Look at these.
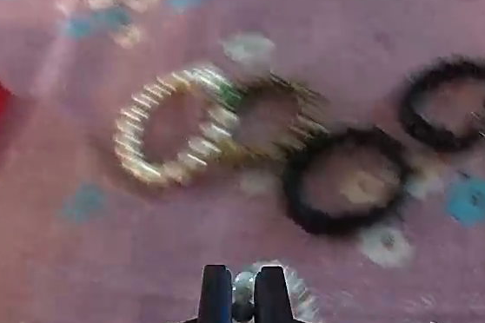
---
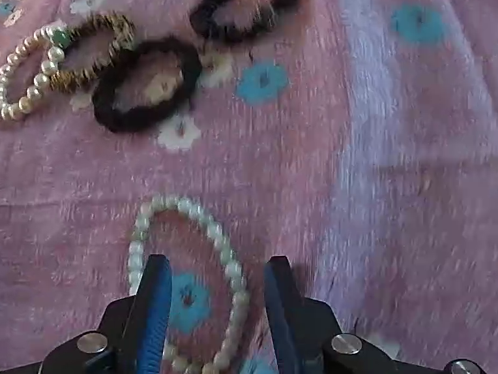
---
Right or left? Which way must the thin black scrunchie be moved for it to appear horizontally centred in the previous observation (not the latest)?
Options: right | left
left

